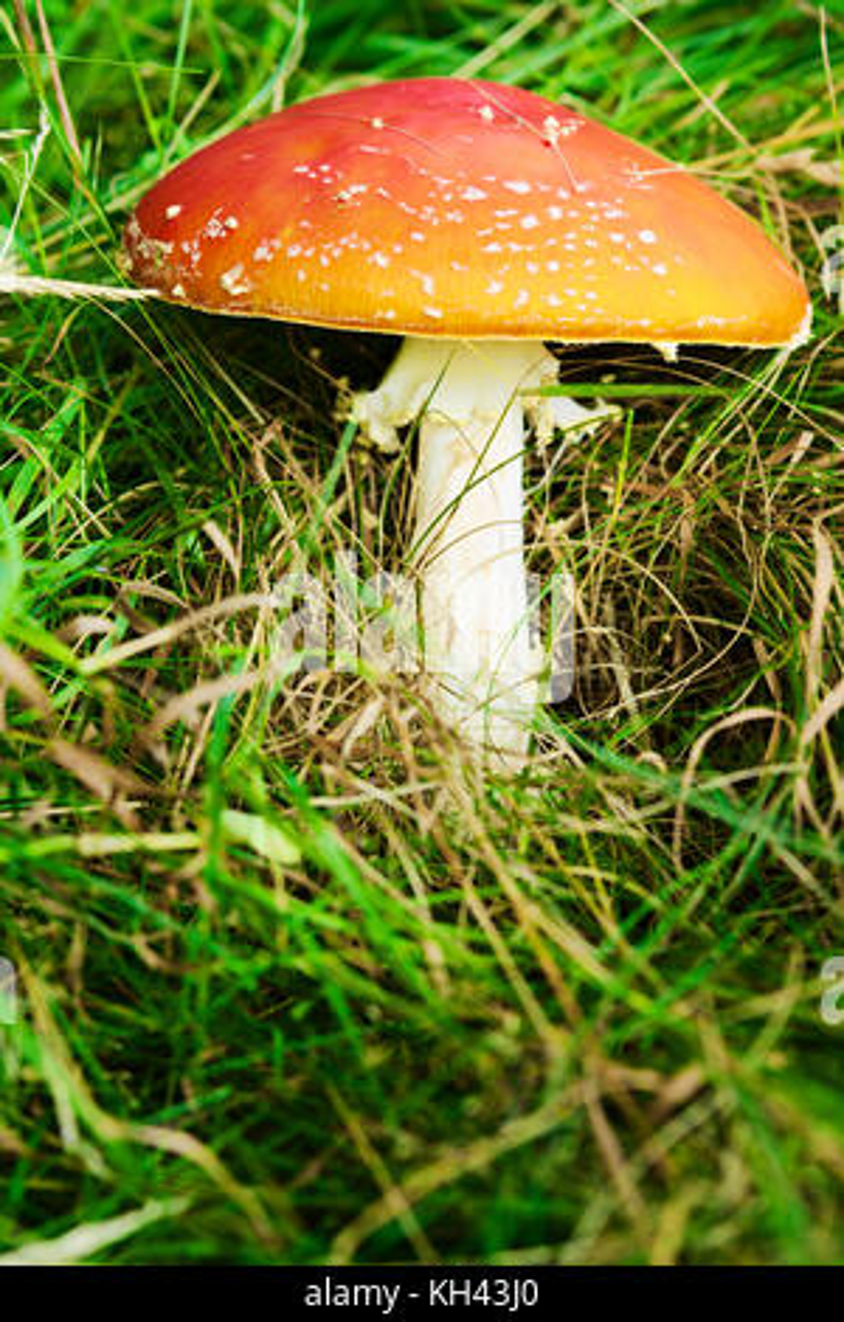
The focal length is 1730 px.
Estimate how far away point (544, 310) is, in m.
0.321
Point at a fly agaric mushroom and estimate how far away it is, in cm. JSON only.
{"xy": [462, 305], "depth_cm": 32.0}
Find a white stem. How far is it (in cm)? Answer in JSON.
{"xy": [474, 521], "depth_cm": 38.4}
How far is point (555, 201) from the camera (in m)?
0.331
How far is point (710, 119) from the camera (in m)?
0.468
